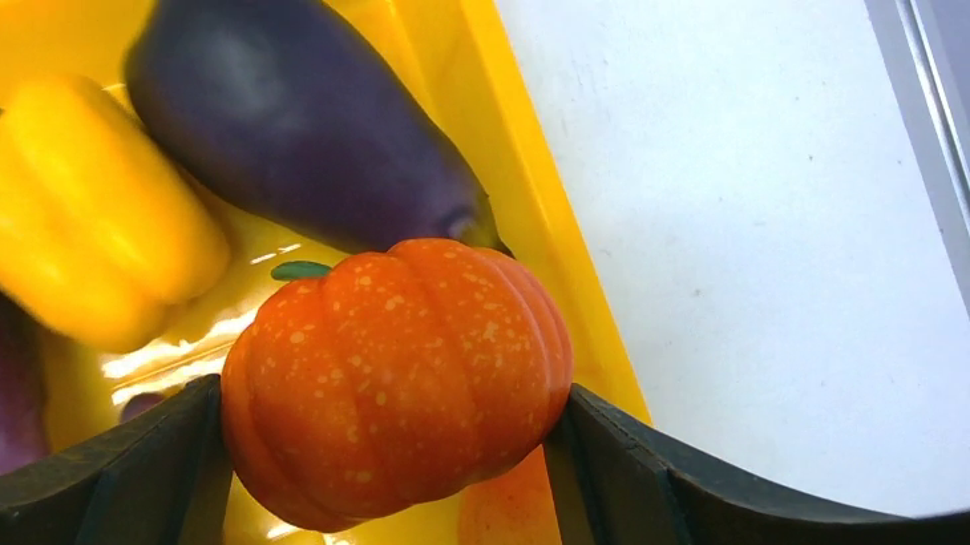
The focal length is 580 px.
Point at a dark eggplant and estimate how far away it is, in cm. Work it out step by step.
Pixel: (275, 105)
Edges: (253, 213), (385, 61)
Size in pixels = sqrt((385 - 253)^2 + (213 - 61)^2) = 201 px
Real size ≈ 6.6 cm
Depth = focal length * real size / size in pixels = 580 * 6.6 / 201 = 19.0 cm
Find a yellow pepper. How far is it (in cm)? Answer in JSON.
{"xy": [68, 212], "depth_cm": 17.0}
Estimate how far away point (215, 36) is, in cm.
17.0
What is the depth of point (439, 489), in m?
0.109
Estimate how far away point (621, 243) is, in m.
0.258
